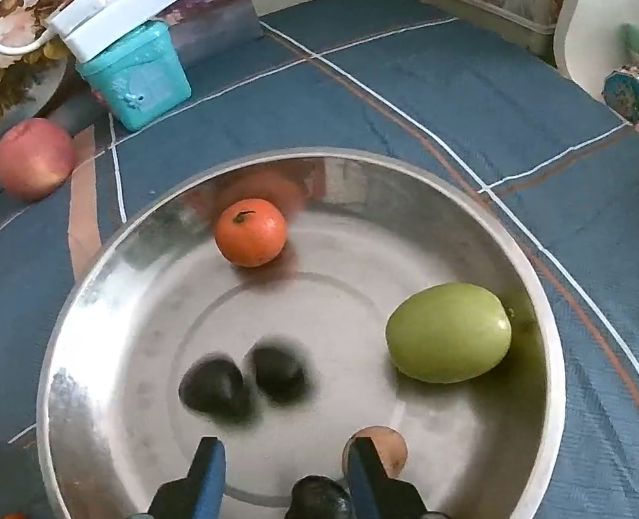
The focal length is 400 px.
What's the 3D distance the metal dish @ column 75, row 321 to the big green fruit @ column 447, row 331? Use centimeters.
Close to 17.6 cm.
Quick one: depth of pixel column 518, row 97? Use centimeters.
I'd estimate 27.2 cm.
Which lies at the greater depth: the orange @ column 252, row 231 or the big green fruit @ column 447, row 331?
The orange is farther.
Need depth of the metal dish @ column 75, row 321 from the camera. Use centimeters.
That's 17.7 cm.
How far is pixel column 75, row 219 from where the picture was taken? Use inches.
10.2 in from the camera.
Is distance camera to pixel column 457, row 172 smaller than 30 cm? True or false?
True.
